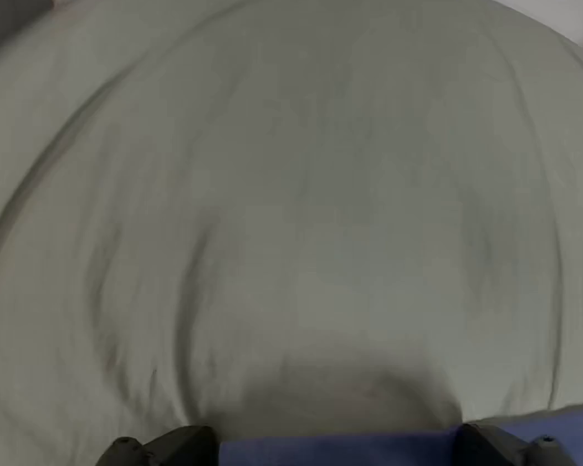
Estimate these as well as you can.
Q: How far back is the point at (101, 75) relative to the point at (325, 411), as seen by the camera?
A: approximately 0.097 meters
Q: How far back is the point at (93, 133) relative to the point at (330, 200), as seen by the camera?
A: approximately 0.027 meters
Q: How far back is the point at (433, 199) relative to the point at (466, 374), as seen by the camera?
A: approximately 0.035 meters
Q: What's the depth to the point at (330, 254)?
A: approximately 0.099 meters
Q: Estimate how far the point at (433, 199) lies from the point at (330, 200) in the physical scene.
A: approximately 0.040 meters
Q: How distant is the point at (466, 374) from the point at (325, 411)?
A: approximately 0.044 meters
